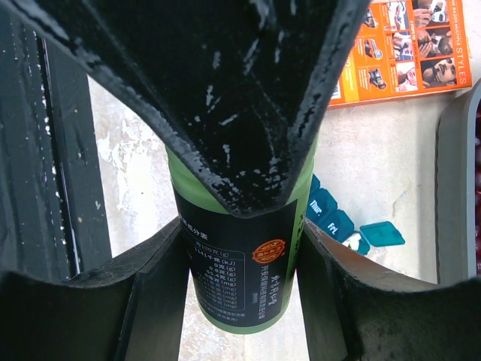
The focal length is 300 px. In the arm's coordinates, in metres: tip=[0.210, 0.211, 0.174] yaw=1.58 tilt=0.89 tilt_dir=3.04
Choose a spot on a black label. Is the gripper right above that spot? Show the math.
Black label: at (237, 255)
Spot straight below the gripper: (243, 220)
Gap right in the image ≈ -0.008 m
Gap up in the image ≈ -0.006 m
Image right, in the arm's axes = (cos(yaw), sin(yaw)) = (cos(1.58), sin(1.58)) = (-0.009, 1.000)
Image up, in the arm's axes = (-sin(yaw), cos(yaw)) = (-1.000, -0.009)
Move = gap right * image right + gap up * image up = -0.008 * (-0.009, 1.000) + (-0.006) * (-1.000, -0.009) = (0.006, -0.008) m
Goal = tip + move = (0.210, 0.211) + (0.006, -0.008) = (0.216, 0.203) m
Distance to move = sqrt(0.006^2 + (-0.008)^2) = 0.010 m
Lined up (within 0.02 m)? 0.010 < 0.02, so yes
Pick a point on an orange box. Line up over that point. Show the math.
Orange box: at (409, 53)
Spot straight below the gripper: (243, 220)
Gap right in the image ≈ 0.192 m
Gap up in the image ≈ 0.157 m
Image right, in the arm's axes = (cos(yaw), sin(yaw)) = (cos(1.58), sin(1.58)) = (-0.009, 1.000)
Image up, in the arm's axes = (-sin(yaw), cos(yaw)) = (-1.000, -0.009)
Move = gap right * image right + gap up * image up = 0.192 * (-0.009, 1.000) + 0.157 * (-1.000, -0.009) = (-0.159, 0.191) m
Goal = tip + move = (0.210, 0.211) + (-0.159, 0.191) = (0.051, 0.402) m
Distance to move = sqrt((-0.159)^2 + 0.191^2) = 0.249 m
Lined up before the move (within 0.02 m)? 0.249 >= 0.02, so no
